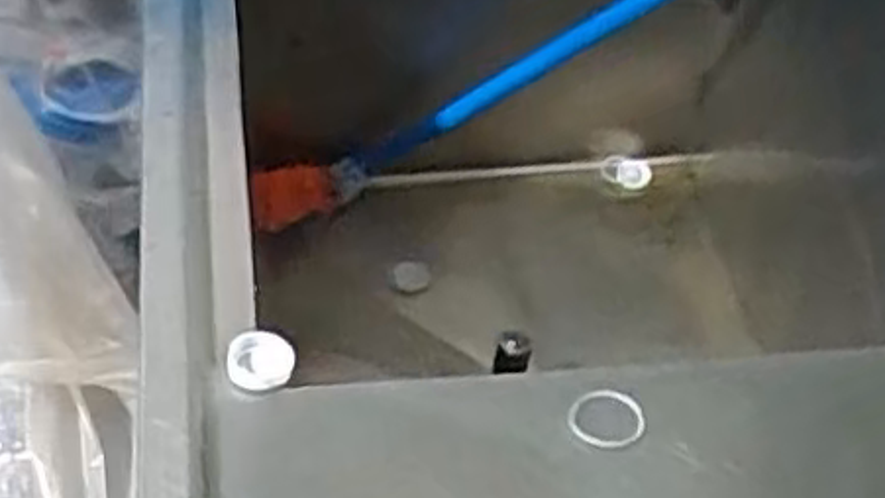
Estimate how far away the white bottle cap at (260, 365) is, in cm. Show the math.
Endpoints: (225, 361), (297, 361)
True size ≈ 3.5 cm
Size in pixels = 297 − 225 = 72 px
Focal length ≈ 1230 px
Distance = focal length × true size / size in pixels = 1230 × 3.5 / 72 = 59.8 cm
